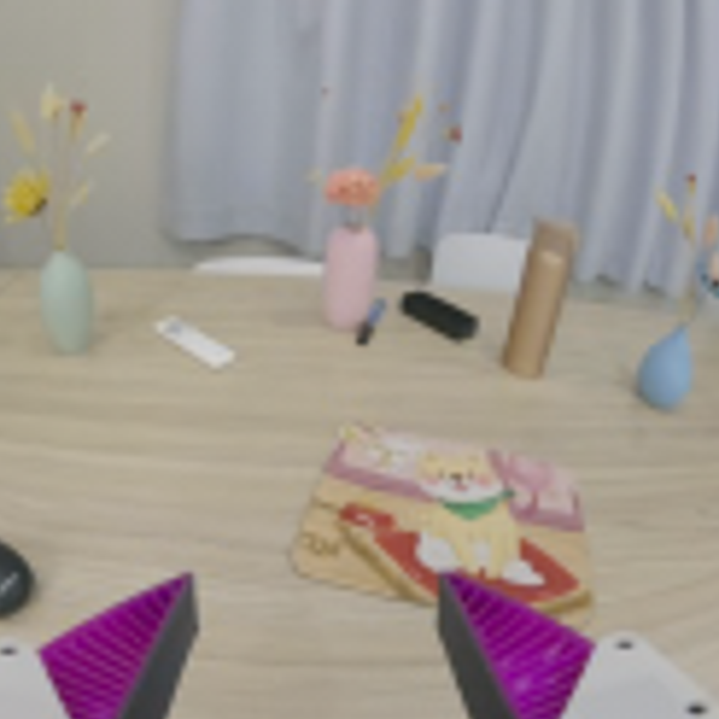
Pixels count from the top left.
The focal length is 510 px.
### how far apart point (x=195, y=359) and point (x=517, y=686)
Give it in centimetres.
Around 58.6 cm.

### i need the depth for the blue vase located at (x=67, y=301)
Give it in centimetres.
Close to 54.0 cm.

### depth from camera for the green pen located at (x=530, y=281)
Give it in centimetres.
I can't see the green pen here.

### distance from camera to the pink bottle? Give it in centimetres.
Maybe 68.7 cm.

